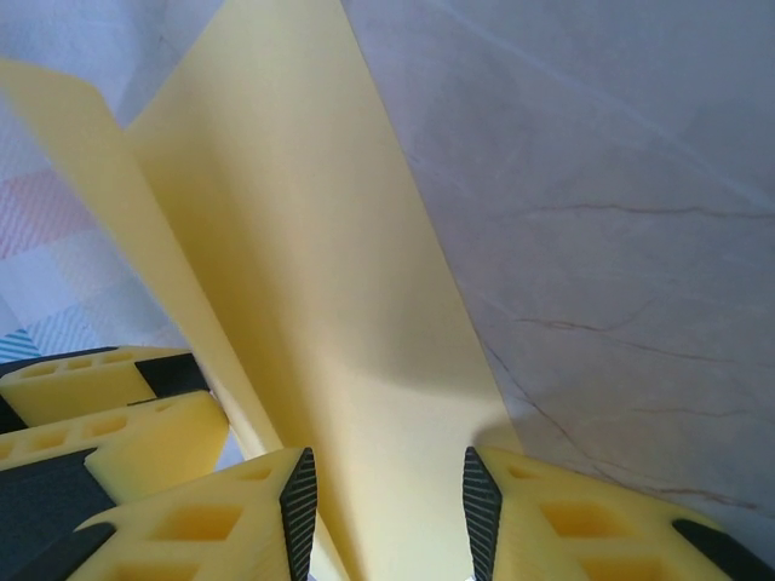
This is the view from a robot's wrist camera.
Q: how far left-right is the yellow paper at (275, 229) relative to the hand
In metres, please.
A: left by 0.024 m
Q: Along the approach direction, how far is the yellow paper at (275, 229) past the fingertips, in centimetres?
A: 2.9 cm
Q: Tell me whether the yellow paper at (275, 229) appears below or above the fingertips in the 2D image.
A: above
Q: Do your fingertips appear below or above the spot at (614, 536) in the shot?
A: above
